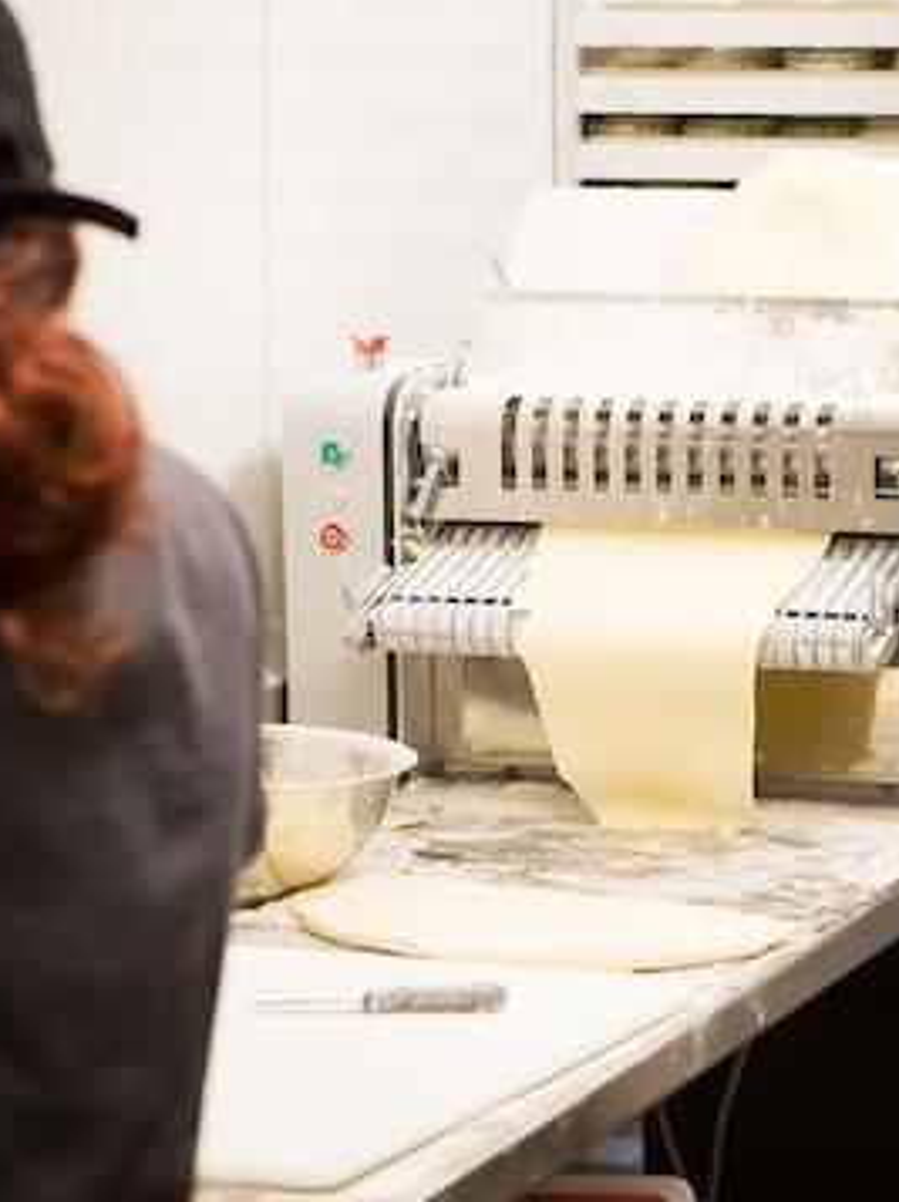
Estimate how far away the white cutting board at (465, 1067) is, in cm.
205.1
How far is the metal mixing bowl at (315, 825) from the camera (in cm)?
251.8
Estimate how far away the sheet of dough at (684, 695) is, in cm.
277.0
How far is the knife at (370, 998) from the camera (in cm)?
217.6
